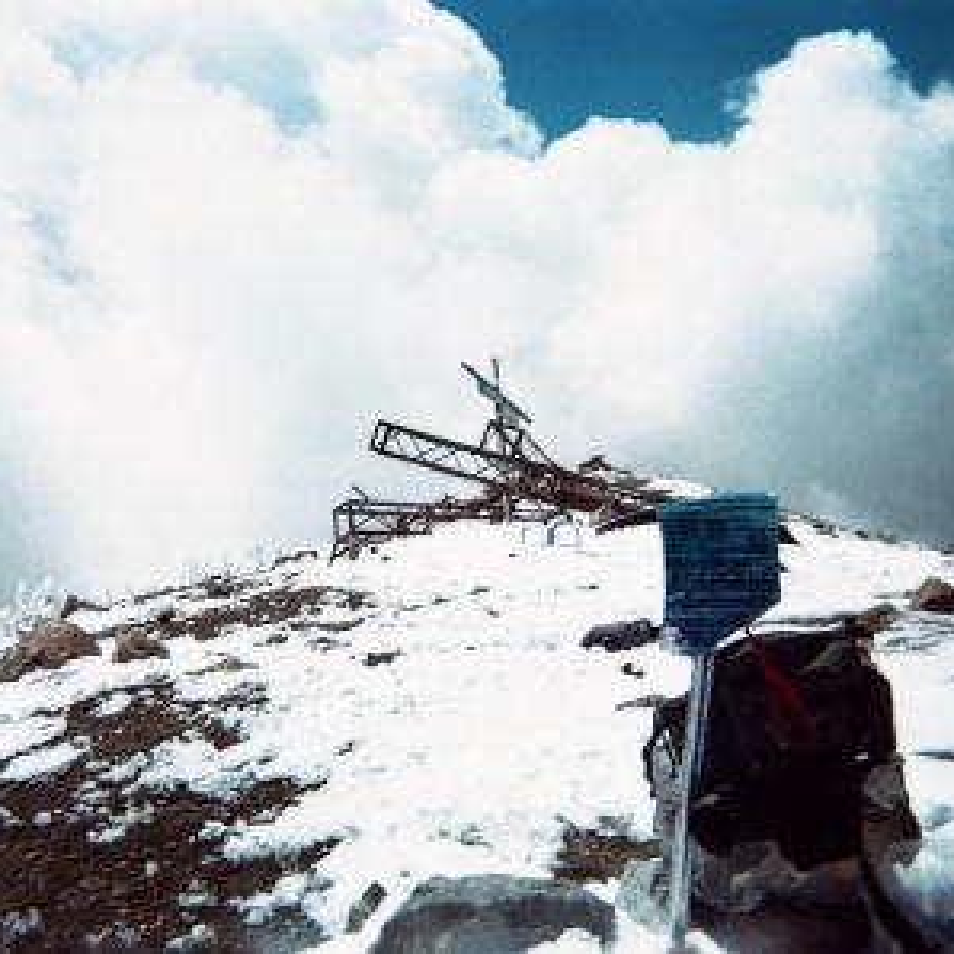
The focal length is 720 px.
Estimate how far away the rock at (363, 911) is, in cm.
441.4
